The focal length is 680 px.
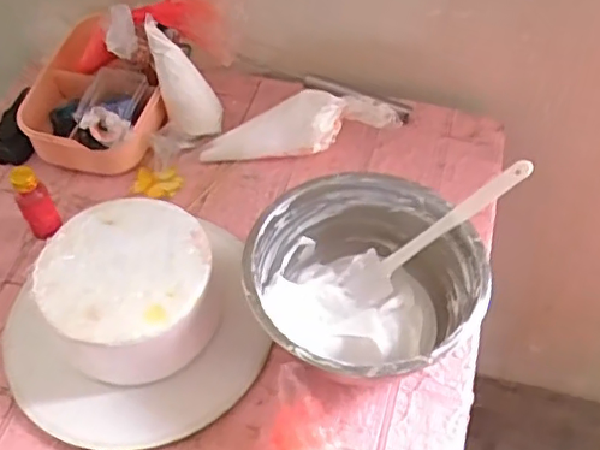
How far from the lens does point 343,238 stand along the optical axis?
0.650 metres

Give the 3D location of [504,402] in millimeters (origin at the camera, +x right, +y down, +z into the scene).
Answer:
(378, 328, 1269)

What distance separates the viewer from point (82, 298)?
550 millimetres

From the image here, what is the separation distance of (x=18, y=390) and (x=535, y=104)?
2.074 feet

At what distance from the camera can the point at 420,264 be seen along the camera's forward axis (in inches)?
24.47

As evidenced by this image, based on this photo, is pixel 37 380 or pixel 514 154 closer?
pixel 37 380

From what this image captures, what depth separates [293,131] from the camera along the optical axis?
2.386 feet

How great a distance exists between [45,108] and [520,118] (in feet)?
1.857

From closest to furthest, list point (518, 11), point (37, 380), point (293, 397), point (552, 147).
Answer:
point (293, 397) < point (37, 380) < point (518, 11) < point (552, 147)

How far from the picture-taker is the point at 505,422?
4.094 feet

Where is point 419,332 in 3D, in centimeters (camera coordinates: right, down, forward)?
(10.0, 9.1, 57.7)

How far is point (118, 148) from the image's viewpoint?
69.0 centimetres

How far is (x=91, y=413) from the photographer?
568mm

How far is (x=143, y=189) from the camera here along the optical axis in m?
0.734

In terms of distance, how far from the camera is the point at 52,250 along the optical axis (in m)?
0.590

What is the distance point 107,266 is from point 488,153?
1.415ft

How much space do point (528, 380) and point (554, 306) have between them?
24.7cm

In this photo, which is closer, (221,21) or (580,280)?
(221,21)

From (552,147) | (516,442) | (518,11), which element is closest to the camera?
(518,11)

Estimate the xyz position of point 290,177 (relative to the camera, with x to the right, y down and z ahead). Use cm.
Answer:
(-1.1, -5.1, 73.5)

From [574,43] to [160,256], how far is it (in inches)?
18.91

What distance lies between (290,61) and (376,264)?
0.370 meters

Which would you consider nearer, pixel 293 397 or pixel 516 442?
pixel 293 397
